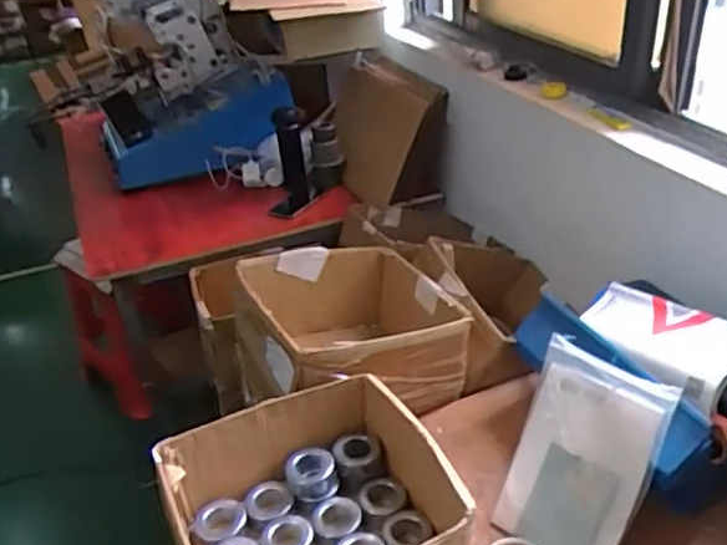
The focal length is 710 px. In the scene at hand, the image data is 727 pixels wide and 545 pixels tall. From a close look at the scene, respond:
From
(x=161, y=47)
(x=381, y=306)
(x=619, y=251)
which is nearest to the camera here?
(x=381, y=306)

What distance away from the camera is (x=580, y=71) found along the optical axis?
1418 mm

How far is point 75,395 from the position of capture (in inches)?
92.48

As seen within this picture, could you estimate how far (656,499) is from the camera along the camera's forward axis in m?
1.02

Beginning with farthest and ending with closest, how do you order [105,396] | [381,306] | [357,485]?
[105,396] > [381,306] > [357,485]

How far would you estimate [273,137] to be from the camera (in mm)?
1743

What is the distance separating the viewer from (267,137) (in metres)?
1.76

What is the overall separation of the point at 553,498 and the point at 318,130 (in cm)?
115.3

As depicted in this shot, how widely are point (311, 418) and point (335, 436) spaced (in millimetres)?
45

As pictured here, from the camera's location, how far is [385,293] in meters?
1.34

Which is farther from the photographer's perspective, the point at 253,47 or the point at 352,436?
the point at 253,47

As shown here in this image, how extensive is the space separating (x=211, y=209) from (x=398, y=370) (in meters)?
0.79

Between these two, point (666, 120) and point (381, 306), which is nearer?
point (666, 120)

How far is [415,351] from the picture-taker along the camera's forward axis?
1.10 m

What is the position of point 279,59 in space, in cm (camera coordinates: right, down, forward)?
(-20.7, -53.1, 185.0)

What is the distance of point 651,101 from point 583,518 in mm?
781

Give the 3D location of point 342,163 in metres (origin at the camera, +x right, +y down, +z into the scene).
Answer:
(-0.049, -0.271, 1.821)

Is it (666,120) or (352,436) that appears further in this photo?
(666,120)

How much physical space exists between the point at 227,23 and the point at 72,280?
0.82 meters

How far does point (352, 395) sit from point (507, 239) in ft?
2.75

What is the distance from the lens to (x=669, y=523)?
0.98m

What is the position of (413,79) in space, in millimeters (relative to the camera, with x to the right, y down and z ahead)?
(120, -448, 1689)

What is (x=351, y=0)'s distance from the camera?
1606 millimetres
